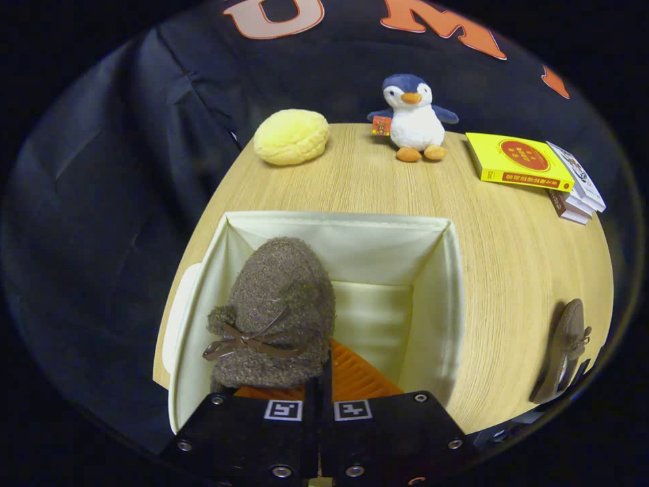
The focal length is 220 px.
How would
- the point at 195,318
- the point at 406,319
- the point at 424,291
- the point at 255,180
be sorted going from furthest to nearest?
the point at 255,180 → the point at 406,319 → the point at 424,291 → the point at 195,318

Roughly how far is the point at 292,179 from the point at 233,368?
41.8 cm

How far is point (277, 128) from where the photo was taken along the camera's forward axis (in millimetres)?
370

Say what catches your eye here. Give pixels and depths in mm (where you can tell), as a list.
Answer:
- box [345,285]: 280 mm
- desk [514,271]

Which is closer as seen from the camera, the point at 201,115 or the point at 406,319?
the point at 406,319

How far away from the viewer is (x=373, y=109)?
562mm

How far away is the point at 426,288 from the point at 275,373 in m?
0.163

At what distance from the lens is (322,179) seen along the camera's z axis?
1.391 feet

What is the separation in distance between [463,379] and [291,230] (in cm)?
31.5

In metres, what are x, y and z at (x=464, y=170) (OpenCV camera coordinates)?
(0.303, -0.185, 0.388)

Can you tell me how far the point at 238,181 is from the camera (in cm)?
47.0

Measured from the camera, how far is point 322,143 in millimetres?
419

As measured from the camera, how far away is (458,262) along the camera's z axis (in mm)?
132

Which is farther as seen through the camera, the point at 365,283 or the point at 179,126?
the point at 179,126

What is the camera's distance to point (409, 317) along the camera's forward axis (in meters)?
0.244

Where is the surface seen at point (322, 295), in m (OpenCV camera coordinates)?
(-0.001, 0.037, 0.134)

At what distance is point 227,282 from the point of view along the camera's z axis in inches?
7.70

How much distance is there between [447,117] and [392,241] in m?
0.383
